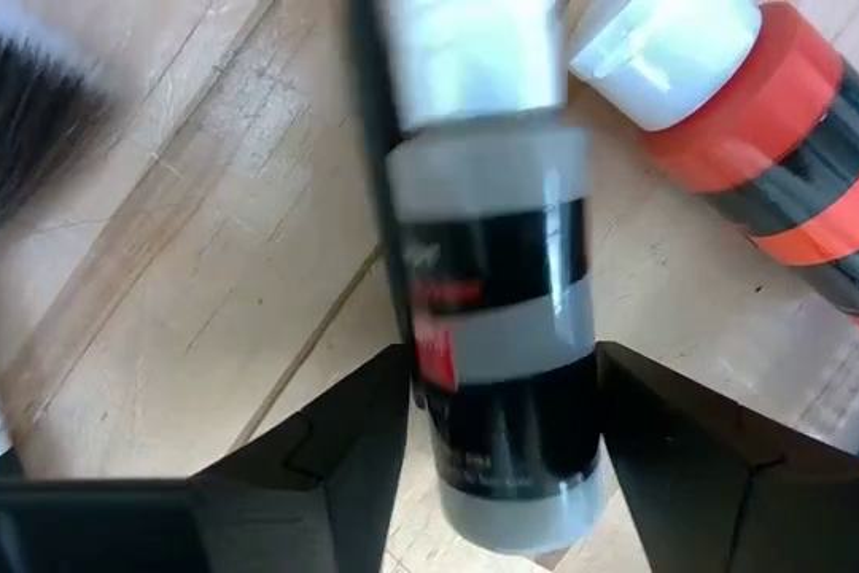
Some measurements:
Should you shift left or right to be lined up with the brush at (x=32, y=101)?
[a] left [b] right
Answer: a
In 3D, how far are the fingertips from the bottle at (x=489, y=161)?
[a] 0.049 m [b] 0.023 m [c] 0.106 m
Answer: a
